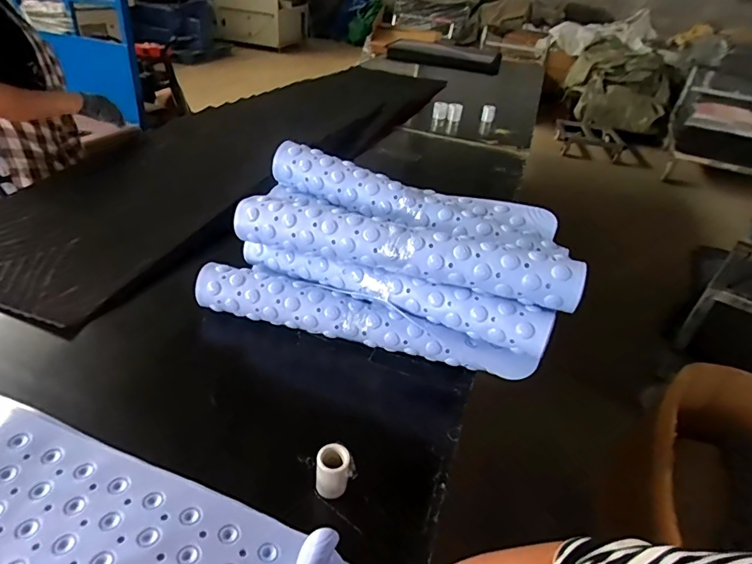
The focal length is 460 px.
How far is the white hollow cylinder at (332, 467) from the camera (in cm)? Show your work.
Edges: (334, 442), (334, 499)
Real size ≈ 7.7 cm
Size in the image = 499 - 442 = 57 px
Depth = focal length * real size / size in the image = 460 * 7.7 / 57 = 62.1 cm
